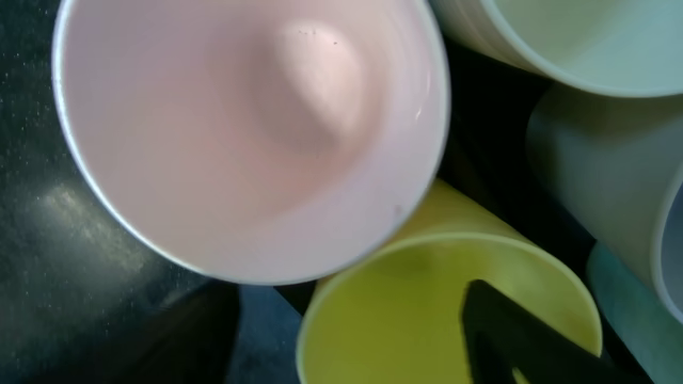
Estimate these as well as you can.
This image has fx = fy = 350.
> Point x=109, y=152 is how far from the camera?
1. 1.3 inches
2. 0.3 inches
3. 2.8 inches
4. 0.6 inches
3
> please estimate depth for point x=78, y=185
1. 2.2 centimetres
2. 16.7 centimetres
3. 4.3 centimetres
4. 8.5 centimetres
2
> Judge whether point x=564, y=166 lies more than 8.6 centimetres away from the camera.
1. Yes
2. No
1
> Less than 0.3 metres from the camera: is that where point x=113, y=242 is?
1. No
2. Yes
2
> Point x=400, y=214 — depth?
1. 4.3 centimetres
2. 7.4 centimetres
2
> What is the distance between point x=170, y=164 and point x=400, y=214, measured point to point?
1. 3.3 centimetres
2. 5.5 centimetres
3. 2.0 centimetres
2
